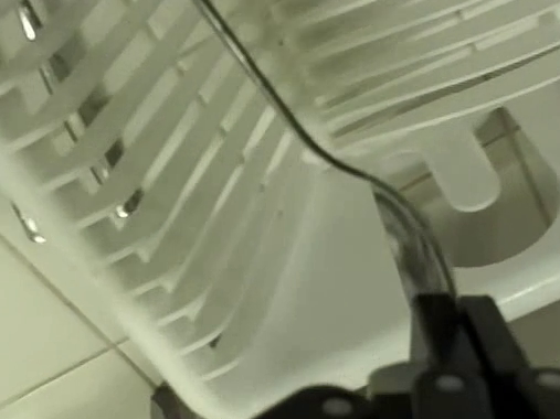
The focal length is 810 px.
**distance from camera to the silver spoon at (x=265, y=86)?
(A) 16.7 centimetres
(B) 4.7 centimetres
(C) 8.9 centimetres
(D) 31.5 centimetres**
D

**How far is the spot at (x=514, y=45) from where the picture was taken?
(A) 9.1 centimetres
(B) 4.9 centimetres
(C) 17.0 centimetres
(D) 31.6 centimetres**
D

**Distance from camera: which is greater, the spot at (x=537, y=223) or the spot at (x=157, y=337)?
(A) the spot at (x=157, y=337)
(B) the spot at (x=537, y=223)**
B

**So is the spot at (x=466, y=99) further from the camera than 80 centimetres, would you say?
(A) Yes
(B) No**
B

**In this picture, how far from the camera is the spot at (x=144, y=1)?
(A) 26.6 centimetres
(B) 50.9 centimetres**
A

